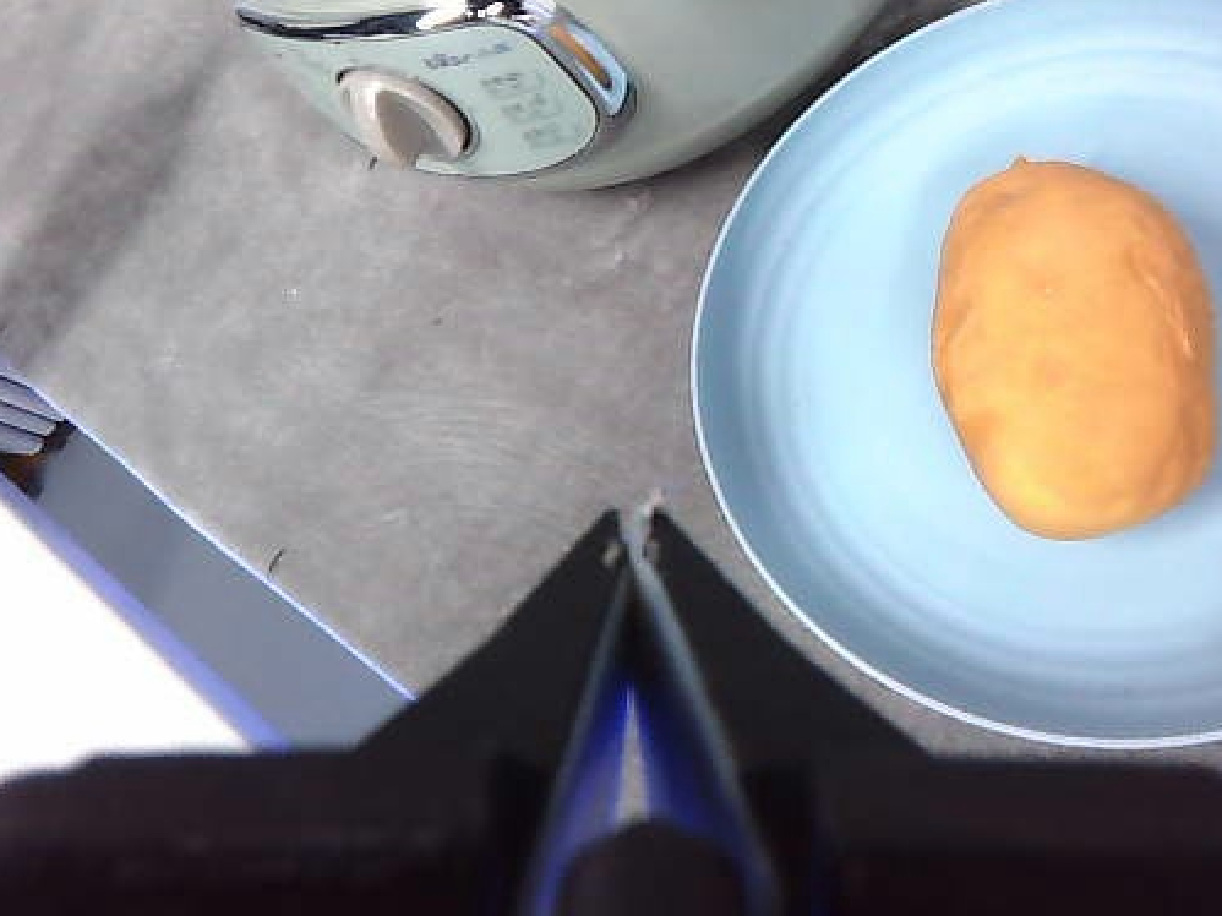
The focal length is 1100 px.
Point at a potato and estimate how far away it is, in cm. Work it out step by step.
Location: (1073, 309)
Opposite edges: (1068, 166), (1079, 538)
Size in pixels = sqrt((1079 - 1068)**2 + (538 - 166)**2) = 372 px
True size ~ 8.7 cm
Distance = focal length * true size / size in pixels = 1100 * 8.7 / 372 = 25.7 cm
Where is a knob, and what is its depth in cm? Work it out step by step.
Location: (405, 121)
Opposite edges: (344, 102), (469, 144)
Size in pixels = sqrt((469 - 344)**2 + (144 - 102)**2) = 132 px
True size ~ 3.9 cm
Distance = focal length * true size / size in pixels = 1100 * 3.9 / 132 = 32.5 cm
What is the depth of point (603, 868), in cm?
6.8
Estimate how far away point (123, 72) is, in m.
0.545
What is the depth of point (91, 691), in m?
0.399
